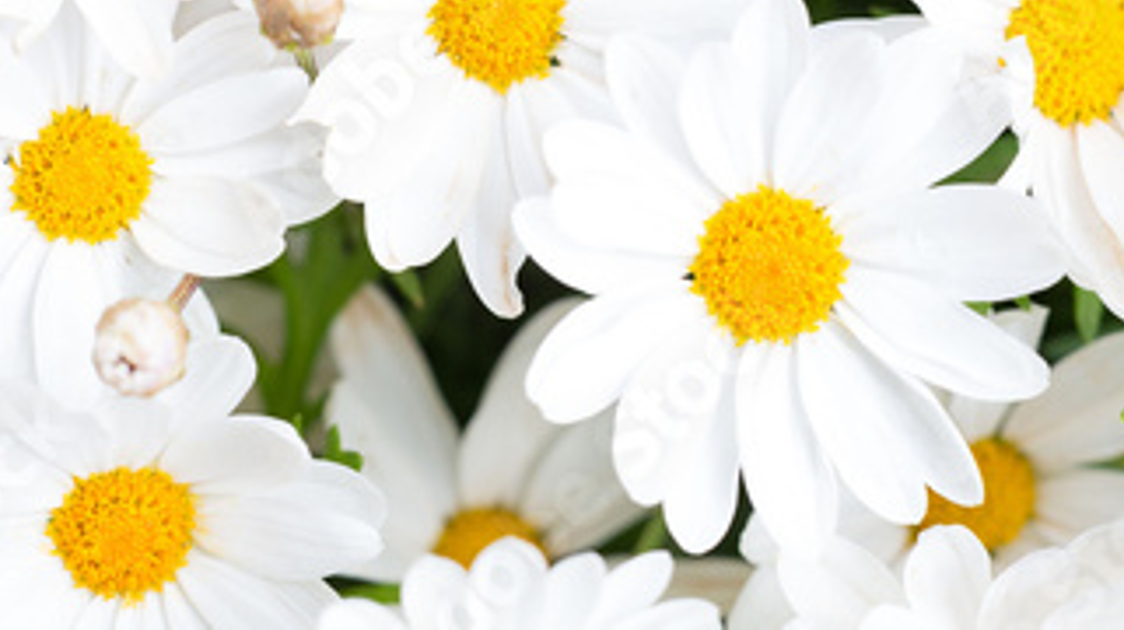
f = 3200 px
For the yellow pollen disc seen at (768, 267), the width is 0.5 inches.
From where the picture was taken, the yellow pollen disc seen at (768, 267) is about 11.2 inches away.
